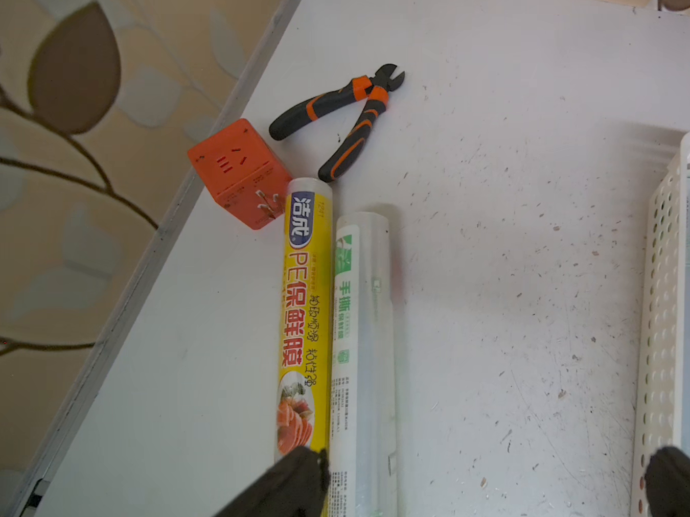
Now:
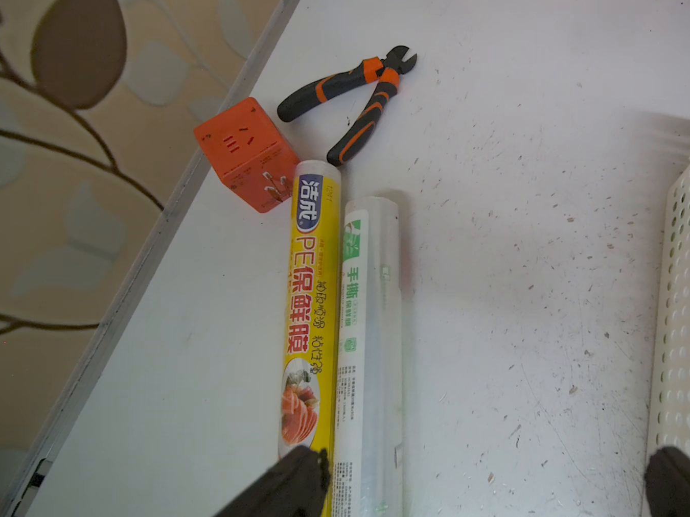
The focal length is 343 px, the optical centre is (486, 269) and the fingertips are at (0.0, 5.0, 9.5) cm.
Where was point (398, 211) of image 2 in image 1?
[388, 225]
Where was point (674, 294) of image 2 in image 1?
[656, 298]
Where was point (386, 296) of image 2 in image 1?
[377, 308]
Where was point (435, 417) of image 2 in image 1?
[428, 425]
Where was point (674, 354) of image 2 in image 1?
[657, 357]
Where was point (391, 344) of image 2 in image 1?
[383, 355]
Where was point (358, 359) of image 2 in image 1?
[351, 371]
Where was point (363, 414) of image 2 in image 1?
[357, 424]
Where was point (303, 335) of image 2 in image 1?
[297, 349]
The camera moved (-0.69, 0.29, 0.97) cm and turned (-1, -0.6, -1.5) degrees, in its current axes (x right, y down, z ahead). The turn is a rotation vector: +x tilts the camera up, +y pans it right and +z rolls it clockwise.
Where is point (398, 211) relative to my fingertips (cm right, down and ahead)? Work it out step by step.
Match in image 1: (388, 225)
Lens distortion: small
With the camera's turn undone = (388, 225) rotated by (1, 0.6, 1.5) degrees = (393, 217)
Parallax in y = 217 − 211 = 6 px, too small to triangulate
Estimated depth ≈ 30.7 cm
Right of the camera ≈ -7.9 cm
Down from the camera ≈ -4.8 cm
Offset = (right, down, depth) − fingertips = (-7.9, -4.8, 30.7) − (0.0, 5.0, 9.5) = (-7.9, -9.8, 21.2) cm
If I closed now, would that point be between the fingertips? no
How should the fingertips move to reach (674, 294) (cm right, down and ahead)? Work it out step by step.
Match in image 1: (656, 298)
Lens distortion: small
With the camera's turn undone = (656, 298) rotated by (1, 0.6, 1.5) degrees = (660, 297)
Parallax in x = 660 − 674 = -14 px
Pixels from centre = 660 − 486 = 174 px
Depth = (focal length × move right − pixels from centre × move ahead) ÷ parallax = (343 × (-0.69) − 174 × 0.97) ÷ (-14) = (-236.67 − 168.78) ÷ (-14) = -405.45 ÷ (-14) = 29.0 cm
Right of the camera = (x − centre x) × depth ÷ focal length = (674 − 486) × 29.0 ÷ 343 = 15.9 cm
Down from the camera = (y − centre y) × depth ÷ focal length = (294 − 269) × 29.0 ÷ 343 = 2.1 cm
Offset = (right, down, depth) − fingertips = (15.9, 2.1, 29.0) − (0.0, 5.0, 9.5) = (15.9, -2.9, 19.5) cm
If I closed now, would that point be between the fingertips? no
